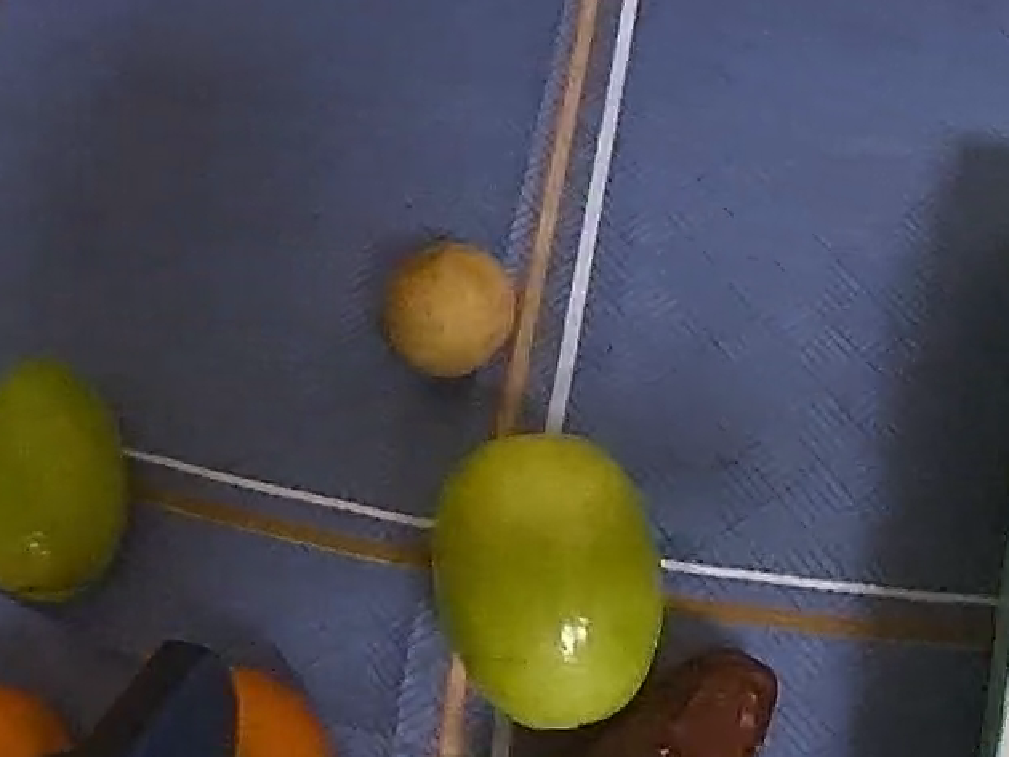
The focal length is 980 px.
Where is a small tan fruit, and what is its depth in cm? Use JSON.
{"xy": [446, 322], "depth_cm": 18.7}
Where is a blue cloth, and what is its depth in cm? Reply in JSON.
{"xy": [758, 18], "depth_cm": 23.2}
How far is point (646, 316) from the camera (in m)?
0.204
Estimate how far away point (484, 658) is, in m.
0.152
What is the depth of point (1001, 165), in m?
0.215
